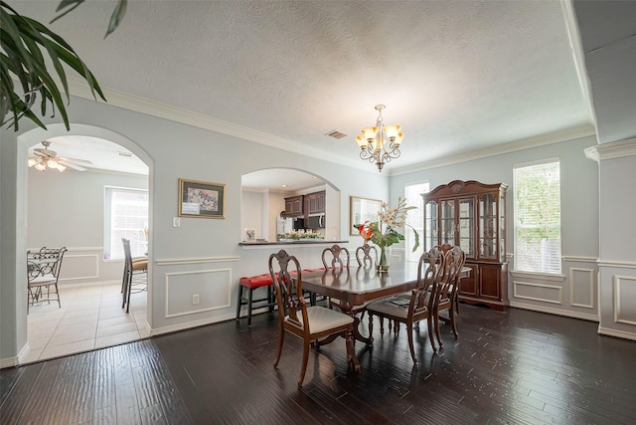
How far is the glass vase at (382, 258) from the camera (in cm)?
322.9
